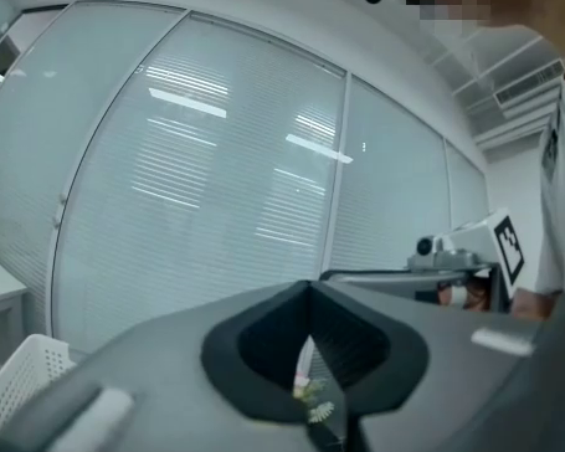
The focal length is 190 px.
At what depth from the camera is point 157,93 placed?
0.63 m

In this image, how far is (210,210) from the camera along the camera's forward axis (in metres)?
0.71

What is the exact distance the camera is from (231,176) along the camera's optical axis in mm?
734

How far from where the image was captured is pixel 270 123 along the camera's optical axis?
0.78 m

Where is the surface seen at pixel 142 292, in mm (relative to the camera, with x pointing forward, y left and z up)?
(633, 531, -270)

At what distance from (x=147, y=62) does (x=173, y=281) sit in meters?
1.02

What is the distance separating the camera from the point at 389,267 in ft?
3.09

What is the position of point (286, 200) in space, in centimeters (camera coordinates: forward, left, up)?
(79.6, -1.6, 10.8)

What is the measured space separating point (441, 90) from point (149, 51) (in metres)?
2.74

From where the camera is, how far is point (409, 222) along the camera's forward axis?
100.8 centimetres

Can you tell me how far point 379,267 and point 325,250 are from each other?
35.0cm

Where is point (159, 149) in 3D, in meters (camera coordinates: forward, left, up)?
(0.650, 0.508, 0.290)

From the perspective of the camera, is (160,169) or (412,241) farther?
(412,241)

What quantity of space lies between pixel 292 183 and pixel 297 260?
336mm

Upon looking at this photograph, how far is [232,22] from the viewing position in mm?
703

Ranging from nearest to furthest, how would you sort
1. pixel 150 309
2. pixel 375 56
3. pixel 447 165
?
pixel 150 309 → pixel 375 56 → pixel 447 165

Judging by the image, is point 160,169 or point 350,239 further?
point 350,239

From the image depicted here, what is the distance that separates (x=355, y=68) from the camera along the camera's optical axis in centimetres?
93.9

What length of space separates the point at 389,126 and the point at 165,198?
133.3cm

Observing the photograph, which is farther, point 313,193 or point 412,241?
point 412,241

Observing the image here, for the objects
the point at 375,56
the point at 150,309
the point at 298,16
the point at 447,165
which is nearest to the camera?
the point at 150,309

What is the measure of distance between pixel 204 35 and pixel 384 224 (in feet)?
4.86

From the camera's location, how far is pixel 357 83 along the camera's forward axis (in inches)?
37.18
